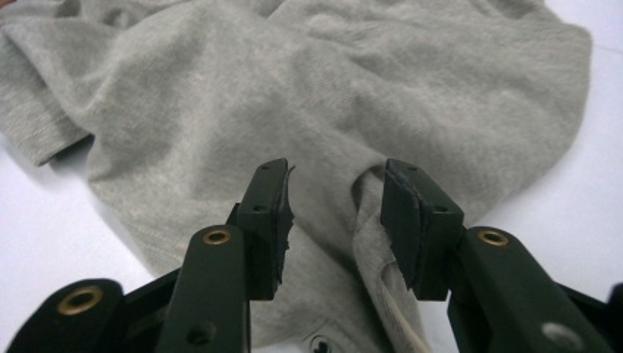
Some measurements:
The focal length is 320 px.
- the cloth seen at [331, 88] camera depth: 5.4 in
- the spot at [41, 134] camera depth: 6.8 in
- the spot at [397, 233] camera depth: 3.5 in
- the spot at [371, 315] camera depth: 4.2 in
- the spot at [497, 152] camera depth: 4.7 in
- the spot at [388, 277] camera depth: 3.8 in
